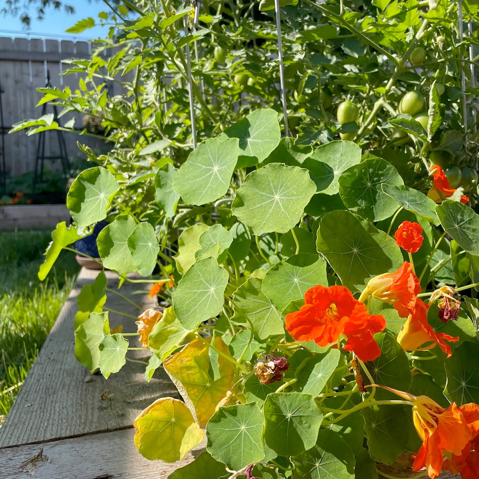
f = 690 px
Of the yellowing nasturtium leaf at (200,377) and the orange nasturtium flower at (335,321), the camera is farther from the yellowing nasturtium leaf.
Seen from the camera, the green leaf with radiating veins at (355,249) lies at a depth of 66 centimetres.
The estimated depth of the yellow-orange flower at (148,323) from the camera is 76 centimetres.
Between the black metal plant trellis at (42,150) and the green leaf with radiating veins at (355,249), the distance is 404 centimetres.
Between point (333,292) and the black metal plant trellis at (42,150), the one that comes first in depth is point (333,292).
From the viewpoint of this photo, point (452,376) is 62 centimetres away.
